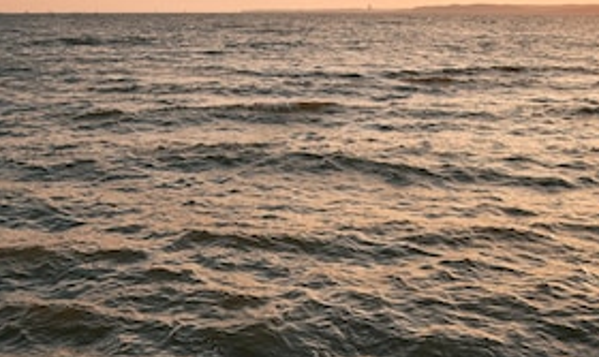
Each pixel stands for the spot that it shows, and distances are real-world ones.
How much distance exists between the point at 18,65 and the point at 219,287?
41.9 meters

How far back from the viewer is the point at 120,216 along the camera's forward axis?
14048mm

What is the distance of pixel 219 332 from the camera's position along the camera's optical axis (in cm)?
909

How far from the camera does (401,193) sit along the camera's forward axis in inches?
640

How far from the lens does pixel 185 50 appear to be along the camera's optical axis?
63.0m

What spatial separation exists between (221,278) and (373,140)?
12016 mm

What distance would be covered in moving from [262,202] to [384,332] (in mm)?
6608

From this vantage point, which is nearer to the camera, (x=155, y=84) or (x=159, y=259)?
(x=159, y=259)

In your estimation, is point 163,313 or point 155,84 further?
point 155,84

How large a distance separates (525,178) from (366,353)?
10.3m

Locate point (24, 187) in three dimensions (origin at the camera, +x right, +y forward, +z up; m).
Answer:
(-5.97, 16.08, -0.19)

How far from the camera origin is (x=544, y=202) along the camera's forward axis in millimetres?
15599

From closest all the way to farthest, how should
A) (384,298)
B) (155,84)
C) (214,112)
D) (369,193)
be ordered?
(384,298) → (369,193) → (214,112) → (155,84)

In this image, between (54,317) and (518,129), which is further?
(518,129)

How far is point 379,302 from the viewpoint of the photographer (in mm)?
10070

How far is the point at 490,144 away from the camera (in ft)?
72.0

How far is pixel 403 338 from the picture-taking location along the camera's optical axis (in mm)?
8964

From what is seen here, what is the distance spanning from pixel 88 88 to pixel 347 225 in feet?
79.8

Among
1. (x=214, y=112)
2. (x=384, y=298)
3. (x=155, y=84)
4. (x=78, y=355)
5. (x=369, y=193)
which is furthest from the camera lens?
(x=155, y=84)

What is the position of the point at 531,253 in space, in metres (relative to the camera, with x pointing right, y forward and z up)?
(3.78, 12.25, -1.23)

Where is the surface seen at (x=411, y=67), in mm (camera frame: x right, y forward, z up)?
(6967, 47846, 6836)

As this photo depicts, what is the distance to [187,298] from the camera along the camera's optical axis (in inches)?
400

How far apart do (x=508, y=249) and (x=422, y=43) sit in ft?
219
